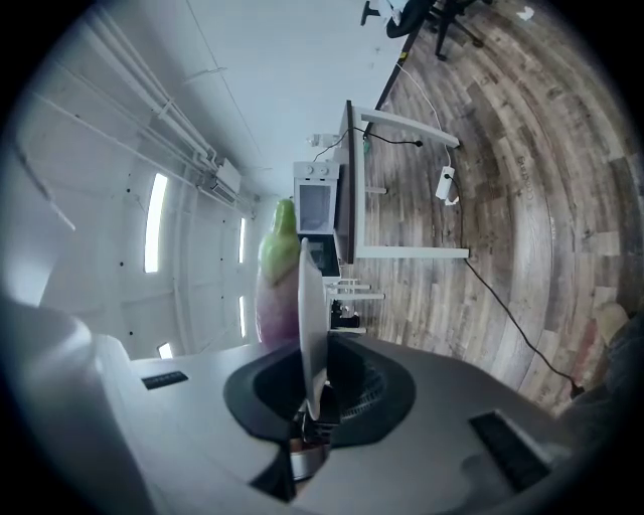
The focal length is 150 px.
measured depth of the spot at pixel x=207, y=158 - 80.1 inches
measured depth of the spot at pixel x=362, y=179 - 23.7 inches
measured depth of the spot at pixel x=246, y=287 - 182.2 inches
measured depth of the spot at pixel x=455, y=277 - 31.1 inches
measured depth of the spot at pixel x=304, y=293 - 3.5 inches
